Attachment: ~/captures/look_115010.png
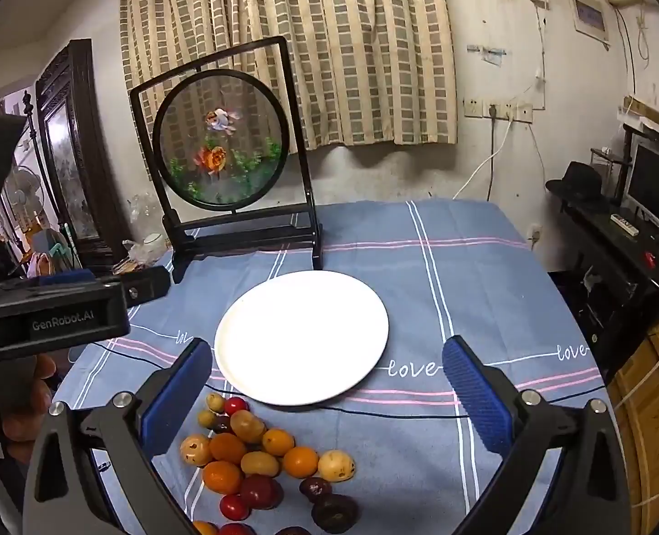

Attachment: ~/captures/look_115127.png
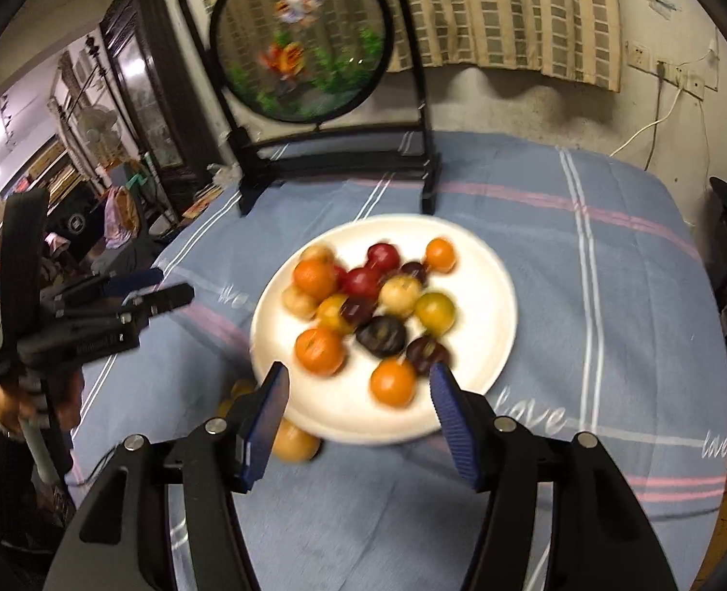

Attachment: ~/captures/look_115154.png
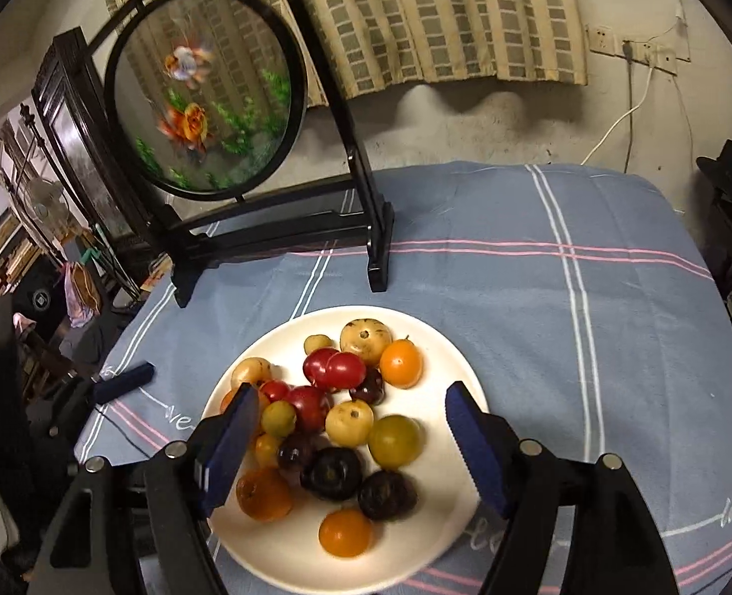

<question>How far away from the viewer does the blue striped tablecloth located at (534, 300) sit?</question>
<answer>267 millimetres</answer>
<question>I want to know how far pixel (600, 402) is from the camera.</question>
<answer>184 millimetres</answer>
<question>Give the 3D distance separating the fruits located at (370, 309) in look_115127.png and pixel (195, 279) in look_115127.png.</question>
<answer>314 millimetres</answer>
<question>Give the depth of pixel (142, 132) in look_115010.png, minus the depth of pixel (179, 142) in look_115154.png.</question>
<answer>147 millimetres</answer>
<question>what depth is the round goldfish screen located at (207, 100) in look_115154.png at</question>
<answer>265 millimetres</answer>
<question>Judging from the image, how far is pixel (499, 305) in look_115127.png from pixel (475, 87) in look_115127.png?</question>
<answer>901 millimetres</answer>
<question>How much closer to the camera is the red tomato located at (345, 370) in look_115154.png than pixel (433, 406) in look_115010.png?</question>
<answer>51 millimetres</answer>
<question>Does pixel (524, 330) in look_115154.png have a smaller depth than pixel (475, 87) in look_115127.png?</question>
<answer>yes</answer>
